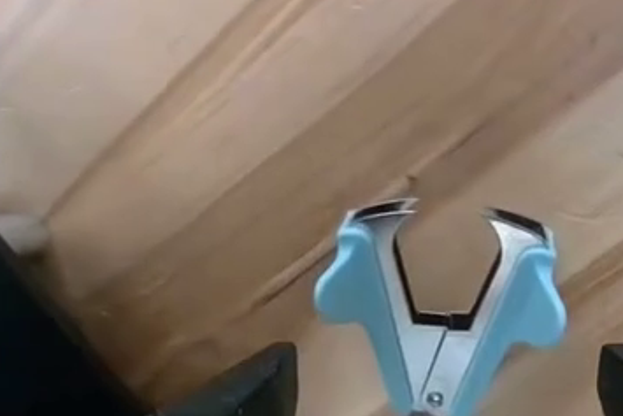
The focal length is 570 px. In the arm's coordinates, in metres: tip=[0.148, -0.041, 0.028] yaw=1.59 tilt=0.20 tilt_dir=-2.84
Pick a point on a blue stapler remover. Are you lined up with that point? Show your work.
Blue stapler remover: pixel (439, 348)
Spot straight below the gripper: (445, 343)
Offset right in the picture ≈ -0.001 m
Offset up in the picture ≈ -0.001 m
Picture right, in the arm's axes = (cos(yaw), sin(yaw)) = (cos(1.59), sin(1.59)) = (-0.019, 1.000)
Picture up, in the arm's axes = (-sin(yaw), cos(yaw)) = (-1.000, -0.019)
Move = offset right · picture right + offset up · picture up = -0.001 · (-0.019, 1.000) + (-0.001) · (-1.000, -0.019) = (0.001, -0.001) m
Target = tip + move = (0.148, -0.041) + (0.001, -0.001) = (0.149, -0.042) m
Distance to move = √(0.001² + (-0.001)²) = 0.001 m
Lined up (within 0.02 m)? 0.001 < 0.02, so yes
